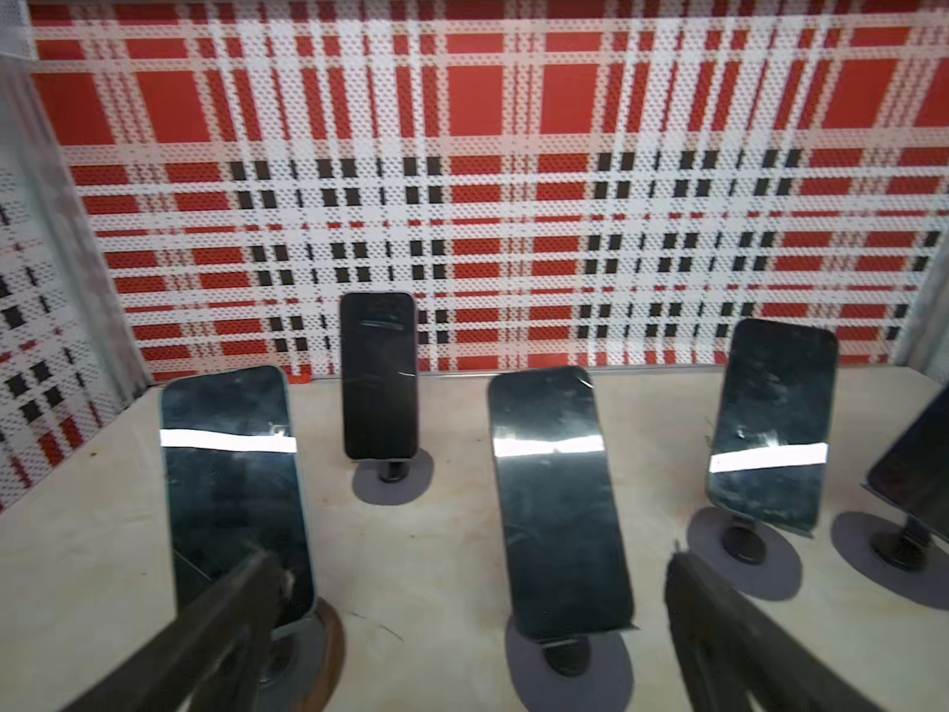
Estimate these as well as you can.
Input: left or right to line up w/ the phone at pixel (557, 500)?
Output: right
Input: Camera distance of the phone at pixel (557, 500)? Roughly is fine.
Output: 25 cm
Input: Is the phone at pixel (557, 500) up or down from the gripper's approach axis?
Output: down
